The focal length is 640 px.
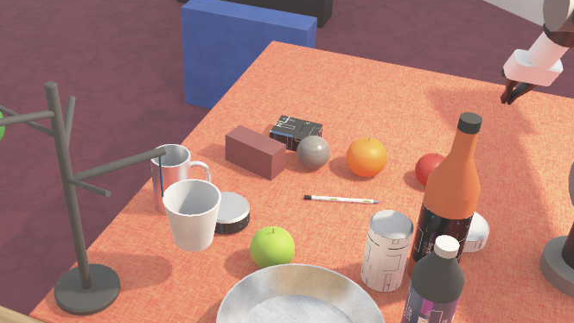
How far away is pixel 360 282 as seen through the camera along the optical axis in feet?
3.40

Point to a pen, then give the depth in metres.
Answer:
(340, 199), 1.192 metres

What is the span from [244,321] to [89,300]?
0.24 metres

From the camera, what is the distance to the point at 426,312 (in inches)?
34.39

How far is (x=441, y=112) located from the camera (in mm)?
1480

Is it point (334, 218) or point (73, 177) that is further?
point (334, 218)

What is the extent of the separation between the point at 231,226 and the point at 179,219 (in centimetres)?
18.0

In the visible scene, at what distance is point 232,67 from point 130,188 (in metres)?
0.64

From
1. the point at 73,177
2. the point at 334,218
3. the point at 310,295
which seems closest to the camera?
the point at 73,177

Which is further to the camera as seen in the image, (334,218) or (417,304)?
(334,218)

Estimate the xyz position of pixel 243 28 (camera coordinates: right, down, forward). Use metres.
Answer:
(-0.162, -0.492, 2.344)

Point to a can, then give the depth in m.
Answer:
(386, 250), 0.964 m

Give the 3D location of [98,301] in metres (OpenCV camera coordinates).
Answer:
(-0.286, 0.213, 0.949)

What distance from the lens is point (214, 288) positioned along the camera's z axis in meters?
1.00

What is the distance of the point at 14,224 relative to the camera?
1.98m

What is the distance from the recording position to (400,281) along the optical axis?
1022mm

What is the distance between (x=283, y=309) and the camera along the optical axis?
3.195 ft

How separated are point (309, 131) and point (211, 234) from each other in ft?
1.40

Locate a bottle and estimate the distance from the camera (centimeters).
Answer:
(449,194), 92.3 centimeters

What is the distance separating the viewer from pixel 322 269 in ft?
3.26

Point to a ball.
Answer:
(313, 152)
